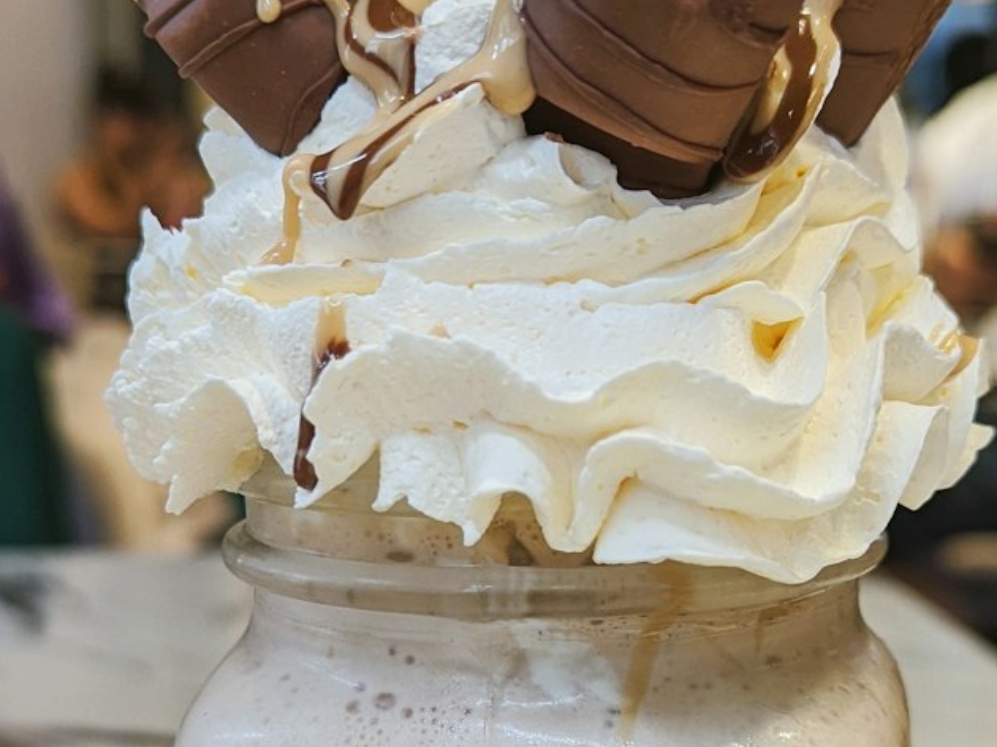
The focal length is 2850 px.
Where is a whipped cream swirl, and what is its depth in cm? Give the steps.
Pixel: (554, 342)
Opposite edges: (132, 301), (977, 377)
Size in the image = √((977 - 132)² + (377 - 301)²) = 848 px
Real size ≈ 9.4 cm
Distance = focal length × real size / size in the image = 2850 × 9.4 / 848 = 31.6 cm
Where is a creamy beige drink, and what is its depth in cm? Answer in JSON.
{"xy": [551, 703], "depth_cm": 31.4}
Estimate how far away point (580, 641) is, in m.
0.31
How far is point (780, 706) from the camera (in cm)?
32.2
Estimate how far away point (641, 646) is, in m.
0.32
